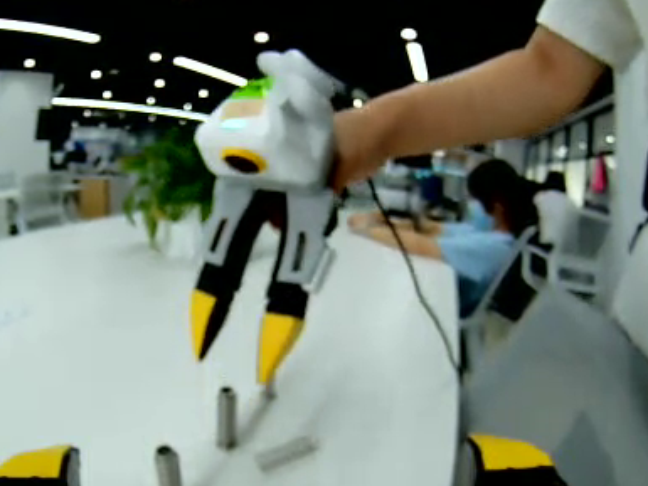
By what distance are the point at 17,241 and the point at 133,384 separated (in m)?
0.824

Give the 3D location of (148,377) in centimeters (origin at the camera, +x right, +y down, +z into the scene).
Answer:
(-17.8, 13.7, 31.6)

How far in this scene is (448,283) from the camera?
0.793 metres

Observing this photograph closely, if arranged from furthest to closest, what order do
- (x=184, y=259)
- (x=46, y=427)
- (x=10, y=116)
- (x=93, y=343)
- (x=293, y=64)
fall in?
1. (x=10, y=116)
2. (x=184, y=259)
3. (x=93, y=343)
4. (x=46, y=427)
5. (x=293, y=64)

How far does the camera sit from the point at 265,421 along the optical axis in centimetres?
28.6

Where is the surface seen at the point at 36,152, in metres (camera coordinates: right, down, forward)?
(-4.141, -1.510, 3.907)

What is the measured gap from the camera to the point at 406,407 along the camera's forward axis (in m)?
0.330

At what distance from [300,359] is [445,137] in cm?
28.6

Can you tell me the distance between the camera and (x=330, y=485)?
0.731 ft

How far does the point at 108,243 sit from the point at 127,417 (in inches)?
27.89

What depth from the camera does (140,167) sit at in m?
0.748

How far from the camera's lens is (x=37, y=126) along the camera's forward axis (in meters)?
2.633

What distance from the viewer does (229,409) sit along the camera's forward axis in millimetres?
235

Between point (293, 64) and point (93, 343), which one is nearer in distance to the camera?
point (293, 64)

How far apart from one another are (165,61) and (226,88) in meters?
1.204

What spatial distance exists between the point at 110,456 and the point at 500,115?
42.0cm

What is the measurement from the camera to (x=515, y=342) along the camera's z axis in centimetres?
34.0

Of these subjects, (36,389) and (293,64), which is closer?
(293,64)

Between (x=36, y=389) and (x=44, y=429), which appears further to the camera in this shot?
(x=36, y=389)

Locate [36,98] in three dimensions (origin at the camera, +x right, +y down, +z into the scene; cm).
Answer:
(-412.8, -236.4, 374.2)

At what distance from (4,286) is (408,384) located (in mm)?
684

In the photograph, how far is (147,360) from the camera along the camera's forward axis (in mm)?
345

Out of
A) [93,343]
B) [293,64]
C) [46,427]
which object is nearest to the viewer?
[293,64]
